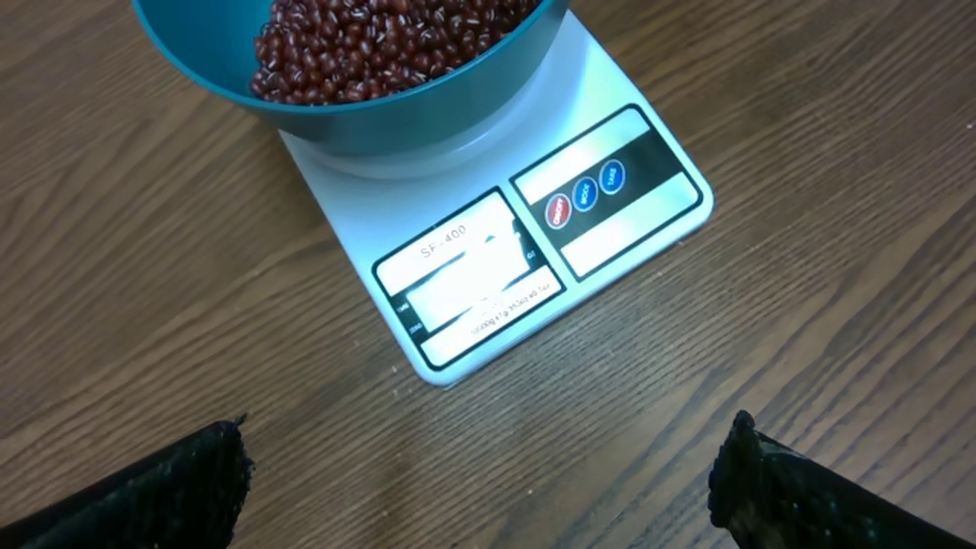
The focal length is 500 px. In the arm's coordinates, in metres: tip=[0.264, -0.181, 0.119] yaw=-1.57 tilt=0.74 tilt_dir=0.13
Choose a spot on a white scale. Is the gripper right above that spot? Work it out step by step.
White scale: pixel (493, 223)
Where the gripper would land: (520, 433)
Gap right in the image ≈ -0.010 m
Gap up in the image ≈ 0.089 m
Image right, in the arm's axes = (cos(yaw), sin(yaw)) = (cos(-1.57), sin(-1.57)) = (0.001, -1.000)
Image up, in the arm's axes = (-sin(yaw), cos(yaw)) = (1.000, 0.001)
Move = gap right * image right + gap up * image up = -0.010 * (0.001, -1.000) + 0.089 * (1.000, 0.001) = (0.089, 0.010) m
New position = tip + move = (0.264, -0.181) + (0.089, 0.010) = (0.353, -0.171) m
Length of the move = sqrt(0.089^2 + 0.010^2) = 0.090 m
Lined up (within 0.02 m)? 0.090 >= 0.02, so no
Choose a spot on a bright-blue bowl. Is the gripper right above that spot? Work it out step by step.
Bright-blue bowl: pixel (202, 31)
Where the gripper would land: (520, 433)
Gap right in the image ≈ -0.118 m
Gap up in the image ≈ 0.148 m
Image right, in the arm's axes = (cos(yaw), sin(yaw)) = (cos(-1.57), sin(-1.57)) = (0.001, -1.000)
Image up, in the arm's axes = (-sin(yaw), cos(yaw)) = (1.000, 0.001)
Move = gap right * image right + gap up * image up = -0.118 * (0.001, -1.000) + 0.148 * (1.000, 0.001) = (0.148, 0.118) m
New position = tip + move = (0.264, -0.181) + (0.148, 0.118) = (0.412, -0.063) m
Length of the move = sqrt(0.148^2 + 0.118^2) = 0.189 m
Lined up (within 0.02 m)? 0.189 >= 0.02, so no
